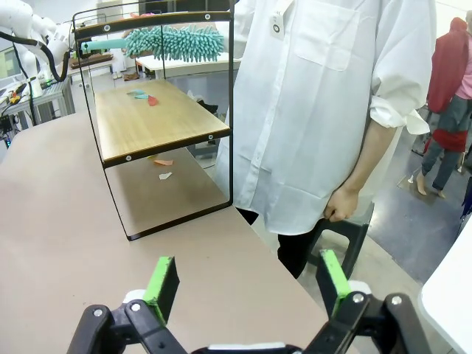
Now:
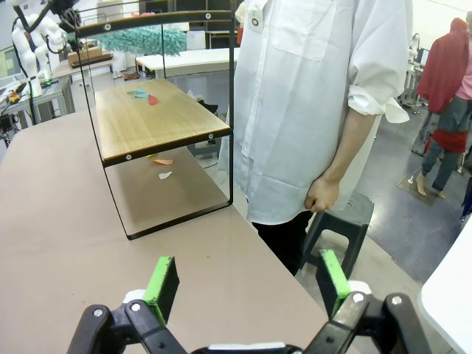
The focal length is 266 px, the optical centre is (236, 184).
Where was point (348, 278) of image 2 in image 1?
[348, 278]
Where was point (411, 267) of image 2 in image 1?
[412, 266]
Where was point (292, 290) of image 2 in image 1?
[292, 291]
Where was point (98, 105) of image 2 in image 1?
[98, 106]
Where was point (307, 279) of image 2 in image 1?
[307, 279]
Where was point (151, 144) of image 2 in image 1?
[151, 145]
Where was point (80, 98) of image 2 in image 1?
[80, 99]
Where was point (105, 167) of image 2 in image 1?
[105, 168]
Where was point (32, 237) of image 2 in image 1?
[32, 238]
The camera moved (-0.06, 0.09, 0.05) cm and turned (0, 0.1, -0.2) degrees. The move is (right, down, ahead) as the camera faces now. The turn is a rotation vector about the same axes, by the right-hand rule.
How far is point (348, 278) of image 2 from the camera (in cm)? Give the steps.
Same point in image 1: (348, 278)
Lens distortion: too large to triangulate
Depth ~ 129.8 cm
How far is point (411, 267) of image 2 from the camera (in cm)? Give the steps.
Same point in image 1: (412, 266)
Lens distortion: too large to triangulate
Depth ~ 134.9 cm
